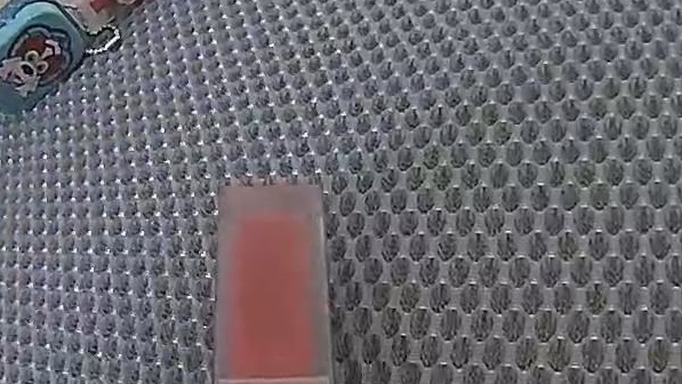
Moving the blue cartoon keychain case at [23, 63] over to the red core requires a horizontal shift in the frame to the right.
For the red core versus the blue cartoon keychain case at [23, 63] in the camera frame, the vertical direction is down.
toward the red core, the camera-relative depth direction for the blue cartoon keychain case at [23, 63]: closer
